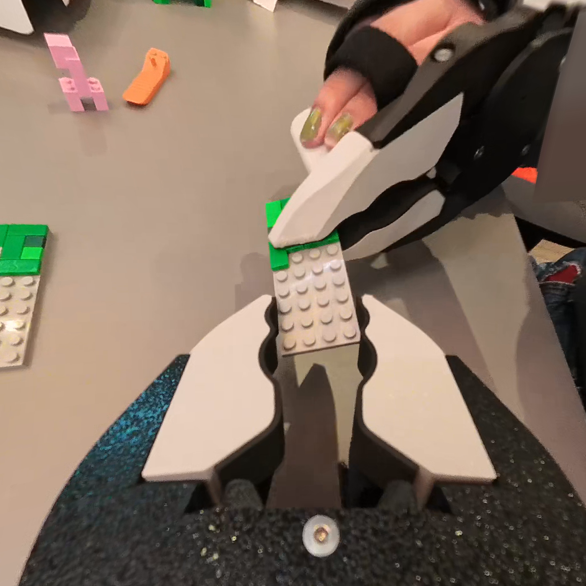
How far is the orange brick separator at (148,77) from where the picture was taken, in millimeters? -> 282 mm
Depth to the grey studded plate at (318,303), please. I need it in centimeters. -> 12.8 cm
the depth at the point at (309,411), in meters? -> 0.153 m
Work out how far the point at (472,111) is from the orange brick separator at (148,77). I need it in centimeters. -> 26.2 cm
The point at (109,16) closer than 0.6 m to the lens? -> yes
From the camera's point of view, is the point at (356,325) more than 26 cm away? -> no
